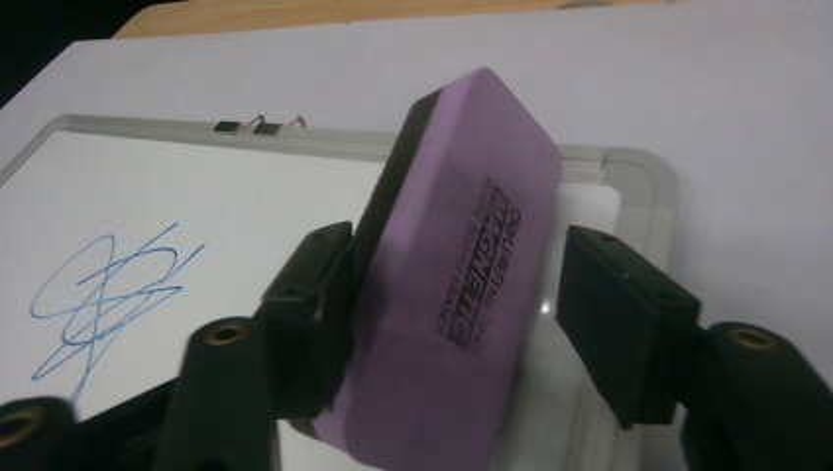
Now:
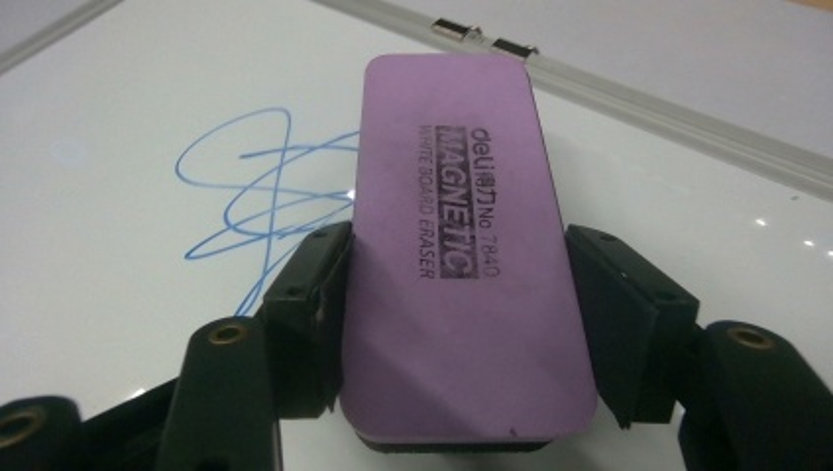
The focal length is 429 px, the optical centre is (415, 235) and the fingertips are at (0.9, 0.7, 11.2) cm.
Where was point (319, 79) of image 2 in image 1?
[136, 201]
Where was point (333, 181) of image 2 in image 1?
[140, 280]
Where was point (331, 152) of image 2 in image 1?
[141, 257]
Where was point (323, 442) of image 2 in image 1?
out of view
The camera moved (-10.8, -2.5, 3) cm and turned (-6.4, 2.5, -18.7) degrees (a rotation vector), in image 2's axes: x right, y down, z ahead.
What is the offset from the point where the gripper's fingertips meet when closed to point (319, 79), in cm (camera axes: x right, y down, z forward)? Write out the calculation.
Match in image 1: (136, 201)
Lens distortion: small
Corrected for the turn = (136, 201) rotated by (6.4, -2.5, 18.7) degrees = (136, 55)
Disparity in x = 136 - 319 = -183 px
Pixels from centre = 136 - 415 = -279 px
Depth = (focal length × move right - pixels from centre × move ahead) / disparity = (429 × (-10.8) - (-279) × 3) / (-183) = (-4633.2 - (-837)) / (-183) = -3796.2 / (-183) = 20.7 cm
Right of the camera = (x - centre x) × depth / focal length = (319 - 415) × 20.7 / 429 = -4.6 cm
Down from the camera = (y - centre y) × depth / focal length = (79 - 235) × 20.7 / 429 = -7.5 cm
From the fingertips = (right, down, depth) - fingertips = (-4.6, -7.5, 20.7) - (0.9, 0.7, 11.2) = (-5.5, -8.2, 9.5) cm
Between the fingers? no
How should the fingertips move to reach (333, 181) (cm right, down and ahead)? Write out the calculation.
Match in image 1: (140, 280)
Lens distortion: small
Corrected for the turn = (140, 280) rotated by (6.4, -2.5, 18.7) degrees = (119, 137)
Disparity in x = 119 - 333 = -214 px
Pixels from centre = 119 - 415 = -296 px
Depth = (focal length × move right - pixels from centre × move ahead) / disparity = (429 × (-10.8) - (-296) × 3) / (-214) = (-4633.2 - (-888)) / (-214) = -3745.2 / (-214) = 17.5 cm
Right of the camera = (x - centre x) × depth / focal length = (333 - 415) × 17.5 / 429 = -3.3 cm
Down from the camera = (y - centre y) × depth / focal length = (181 - 235) × 17.5 / 429 = -2.2 cm
From the fingertips = (right, down, depth) - fingertips = (-3.3, -2.2, 17.5) - (0.9, 0.7, 11.2) = (-4.2, -2.9, 6.3) cm
Between the fingers? no
